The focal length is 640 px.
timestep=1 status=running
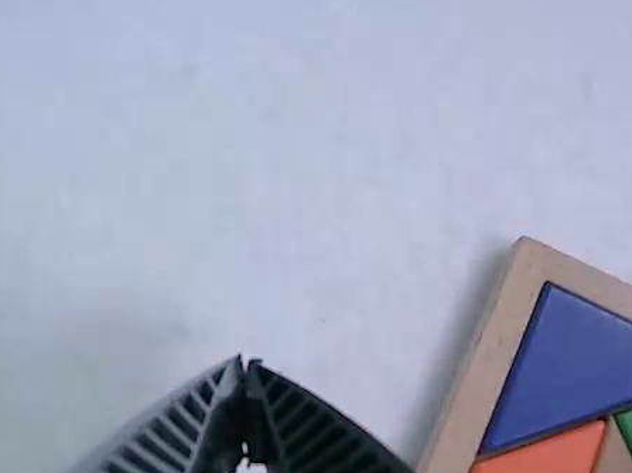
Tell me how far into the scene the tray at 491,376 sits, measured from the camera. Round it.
0.15 metres
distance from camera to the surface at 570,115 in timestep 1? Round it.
0.19 metres
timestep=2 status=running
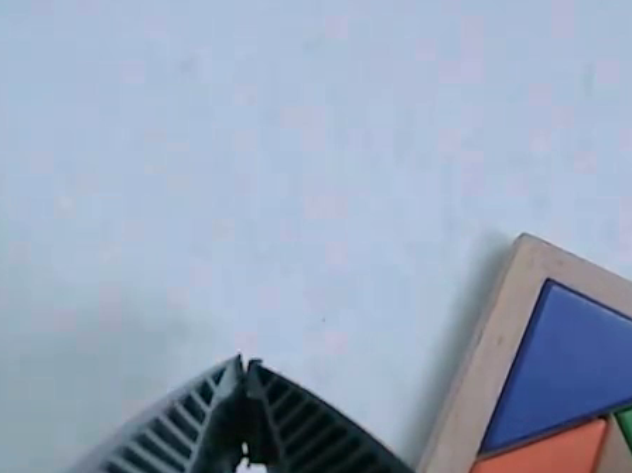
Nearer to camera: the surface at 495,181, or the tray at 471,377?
The tray at 471,377
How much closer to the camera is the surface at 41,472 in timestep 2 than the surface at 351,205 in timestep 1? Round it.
0.03 metres
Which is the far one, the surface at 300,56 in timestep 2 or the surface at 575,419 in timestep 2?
The surface at 300,56 in timestep 2
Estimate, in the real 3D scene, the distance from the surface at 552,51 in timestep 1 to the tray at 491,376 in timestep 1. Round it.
0.10 metres
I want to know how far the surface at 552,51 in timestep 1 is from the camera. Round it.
0.20 metres
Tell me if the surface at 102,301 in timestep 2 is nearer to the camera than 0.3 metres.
Yes
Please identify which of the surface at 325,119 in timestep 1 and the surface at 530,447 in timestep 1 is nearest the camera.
The surface at 530,447 in timestep 1
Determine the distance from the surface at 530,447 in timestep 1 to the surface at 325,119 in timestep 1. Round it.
0.10 metres
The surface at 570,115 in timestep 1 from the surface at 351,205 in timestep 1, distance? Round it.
0.07 metres
